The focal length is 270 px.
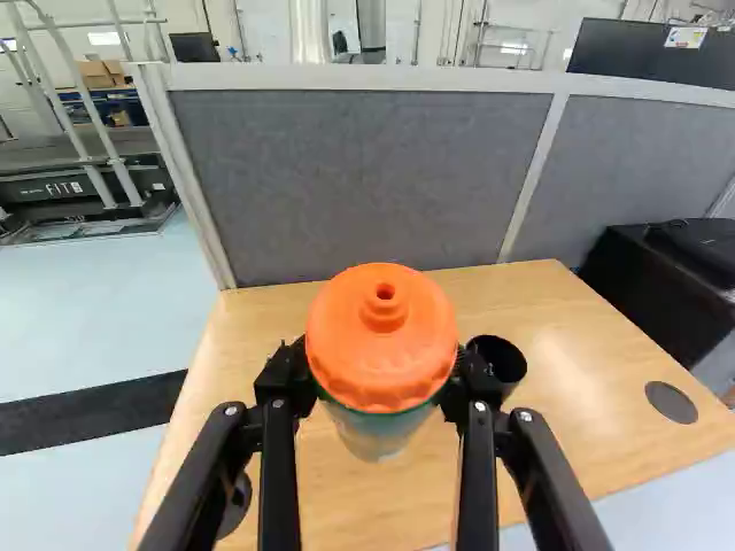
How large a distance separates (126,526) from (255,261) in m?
1.02

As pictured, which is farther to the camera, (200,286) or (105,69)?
(105,69)

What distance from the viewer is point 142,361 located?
4.515 feet

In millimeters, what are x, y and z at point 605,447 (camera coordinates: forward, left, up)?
(468, -402, -282)

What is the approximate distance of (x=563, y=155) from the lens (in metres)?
0.73

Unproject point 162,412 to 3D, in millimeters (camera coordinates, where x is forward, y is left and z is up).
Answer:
(1173, 936, -548)

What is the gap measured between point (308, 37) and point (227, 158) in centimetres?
72.0

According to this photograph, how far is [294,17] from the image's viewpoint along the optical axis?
920mm

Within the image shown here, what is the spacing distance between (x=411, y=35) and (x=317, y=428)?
6.90 m

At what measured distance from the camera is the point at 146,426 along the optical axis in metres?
1.12

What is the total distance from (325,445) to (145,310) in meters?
1.79

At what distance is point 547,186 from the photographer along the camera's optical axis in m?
0.78

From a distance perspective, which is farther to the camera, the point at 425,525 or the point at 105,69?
the point at 105,69

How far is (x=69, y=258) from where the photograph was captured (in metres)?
2.06

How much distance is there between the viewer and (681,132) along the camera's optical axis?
0.75 m

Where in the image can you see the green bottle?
(381, 343)

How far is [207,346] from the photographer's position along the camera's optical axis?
606mm
